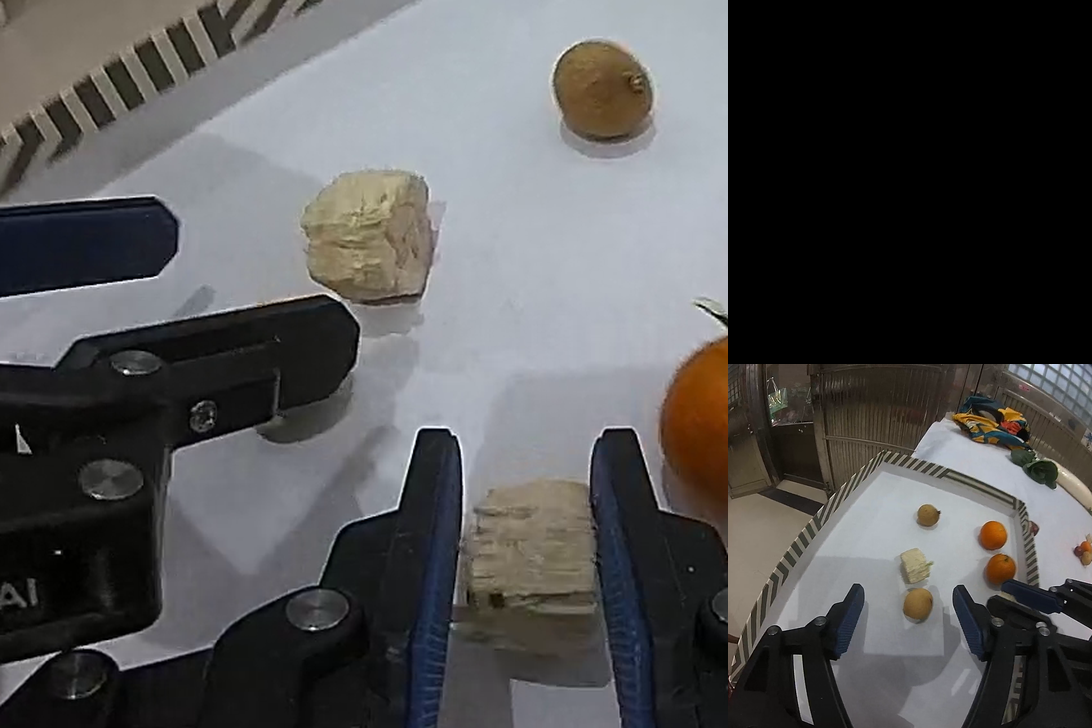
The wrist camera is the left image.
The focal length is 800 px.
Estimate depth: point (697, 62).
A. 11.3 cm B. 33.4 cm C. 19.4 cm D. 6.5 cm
C

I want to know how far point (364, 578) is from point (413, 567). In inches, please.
0.2 in

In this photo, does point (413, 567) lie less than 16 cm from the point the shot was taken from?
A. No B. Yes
B

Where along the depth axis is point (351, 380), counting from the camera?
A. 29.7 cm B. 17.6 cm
B

